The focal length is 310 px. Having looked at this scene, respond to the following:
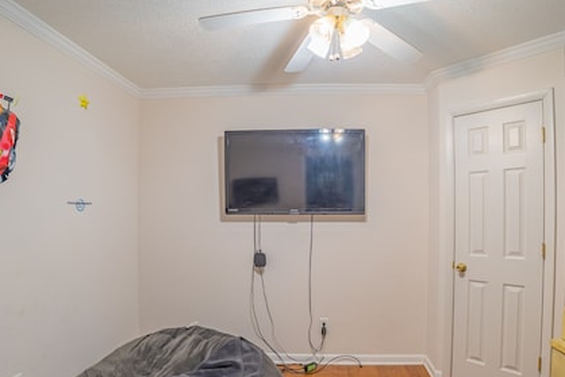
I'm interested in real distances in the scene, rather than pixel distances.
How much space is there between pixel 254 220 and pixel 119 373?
4.75ft

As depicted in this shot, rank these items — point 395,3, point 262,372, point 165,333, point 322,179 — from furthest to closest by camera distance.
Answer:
point 322,179 → point 165,333 → point 262,372 → point 395,3

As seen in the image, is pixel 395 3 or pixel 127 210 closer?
pixel 395 3

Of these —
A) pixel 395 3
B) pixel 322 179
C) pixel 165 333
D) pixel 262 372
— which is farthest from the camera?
pixel 322 179

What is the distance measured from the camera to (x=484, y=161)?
2137mm

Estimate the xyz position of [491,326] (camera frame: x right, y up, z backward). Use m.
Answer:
(1.52, -1.01, -2.00)

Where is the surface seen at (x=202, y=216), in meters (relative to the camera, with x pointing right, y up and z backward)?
(-0.69, -0.29, -2.93)

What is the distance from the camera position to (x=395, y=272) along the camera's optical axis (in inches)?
102

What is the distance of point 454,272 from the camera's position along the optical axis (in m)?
2.22

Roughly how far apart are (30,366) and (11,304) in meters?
0.40

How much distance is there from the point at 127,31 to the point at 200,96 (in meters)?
0.88

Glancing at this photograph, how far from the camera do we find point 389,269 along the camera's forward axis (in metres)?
2.61

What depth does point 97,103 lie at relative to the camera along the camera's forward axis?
263 centimetres

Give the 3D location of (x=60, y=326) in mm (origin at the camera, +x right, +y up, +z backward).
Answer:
(-1409, -912, -2118)

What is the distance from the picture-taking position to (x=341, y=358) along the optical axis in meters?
2.57

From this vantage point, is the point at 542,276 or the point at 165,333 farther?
the point at 165,333

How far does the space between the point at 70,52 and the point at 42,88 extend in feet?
1.19

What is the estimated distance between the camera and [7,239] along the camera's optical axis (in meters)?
1.87

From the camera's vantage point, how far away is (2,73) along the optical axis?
194 centimetres

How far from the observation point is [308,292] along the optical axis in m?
2.69

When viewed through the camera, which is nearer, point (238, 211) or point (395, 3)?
point (395, 3)

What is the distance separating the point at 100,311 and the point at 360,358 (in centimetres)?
214

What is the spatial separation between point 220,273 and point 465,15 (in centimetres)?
259
